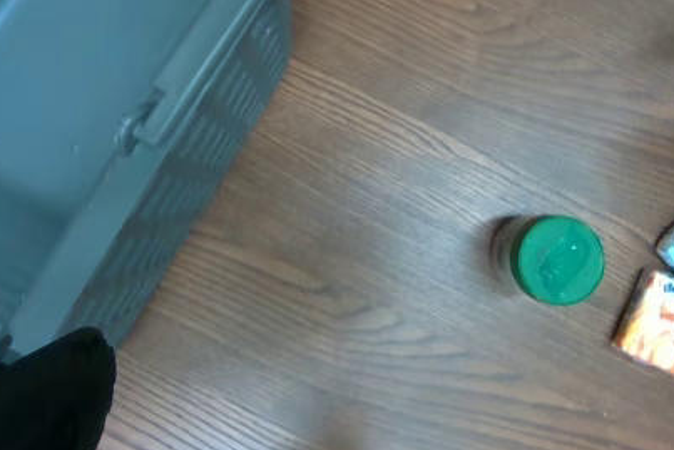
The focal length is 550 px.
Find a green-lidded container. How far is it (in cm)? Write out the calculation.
Pixel: (546, 246)
Edges: (547, 216), (547, 303)
Size in pixels = 303 − 216 = 87 px
Actual size ≈ 6.3 cm
Depth = focal length × actual size / size in pixels = 550 × 6.3 / 87 = 39.8 cm
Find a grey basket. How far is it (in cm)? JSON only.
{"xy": [81, 0], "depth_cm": 46.8}
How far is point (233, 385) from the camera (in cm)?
44.9
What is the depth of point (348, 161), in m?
0.475
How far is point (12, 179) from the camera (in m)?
0.447
